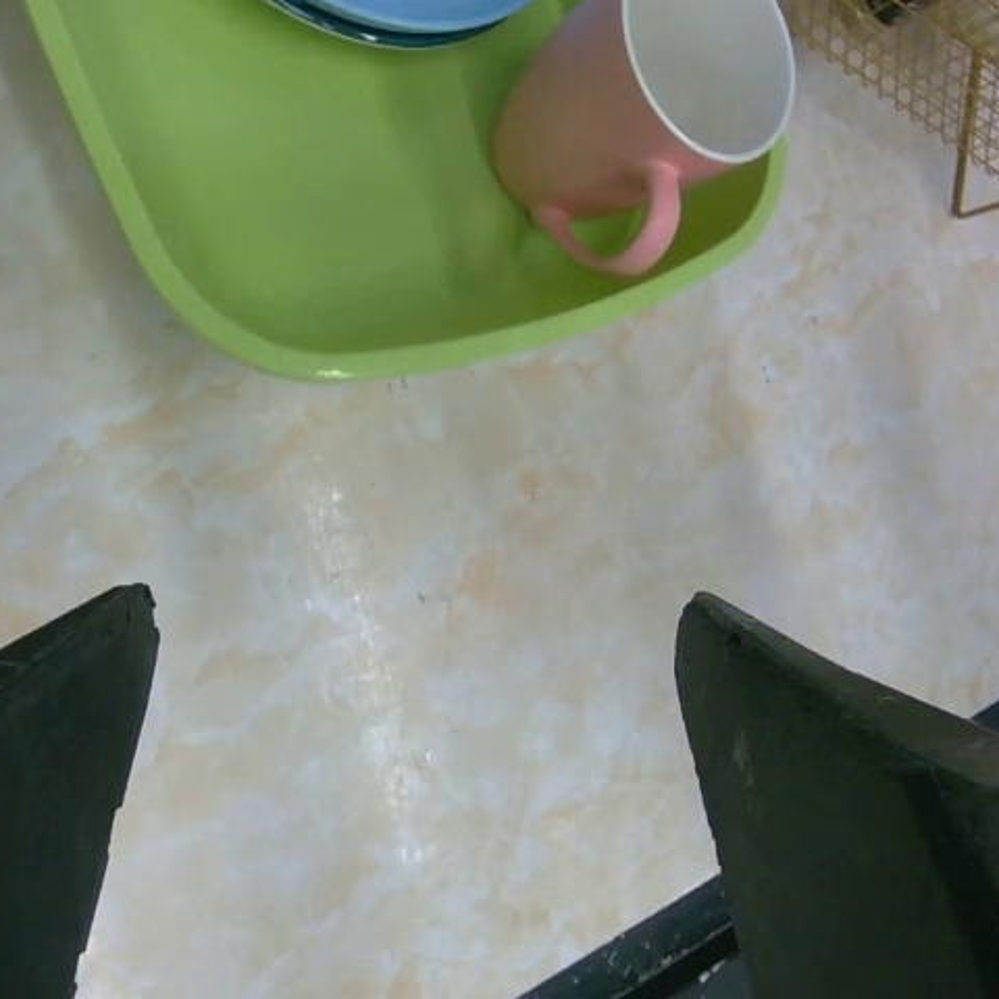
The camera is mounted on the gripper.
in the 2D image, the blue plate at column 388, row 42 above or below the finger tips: above
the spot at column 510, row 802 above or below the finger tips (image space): below
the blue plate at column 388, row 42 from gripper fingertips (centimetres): 28.0
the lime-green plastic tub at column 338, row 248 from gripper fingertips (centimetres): 24.4
